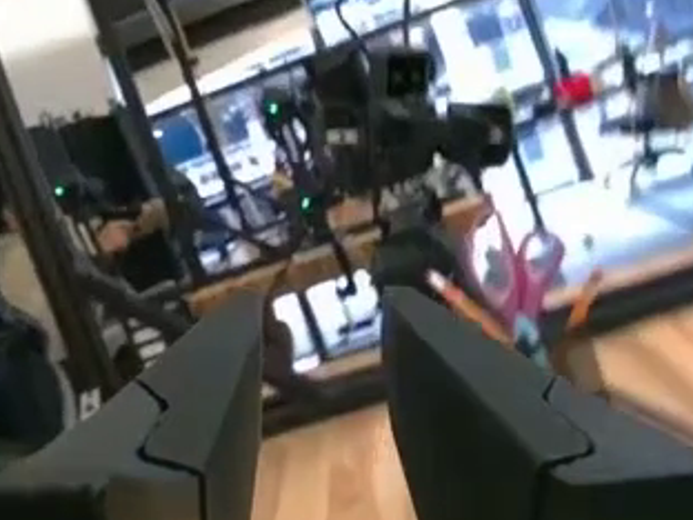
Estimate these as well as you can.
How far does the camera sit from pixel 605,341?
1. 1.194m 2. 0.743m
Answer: 2.
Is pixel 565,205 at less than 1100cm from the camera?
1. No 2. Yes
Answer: 2.
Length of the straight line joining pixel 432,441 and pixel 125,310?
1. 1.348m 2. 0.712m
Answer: 2.
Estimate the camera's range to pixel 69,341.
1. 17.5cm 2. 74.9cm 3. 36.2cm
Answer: 2.
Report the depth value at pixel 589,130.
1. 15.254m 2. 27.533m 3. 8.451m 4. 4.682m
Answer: 4.
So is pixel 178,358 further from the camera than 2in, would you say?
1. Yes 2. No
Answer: 1.
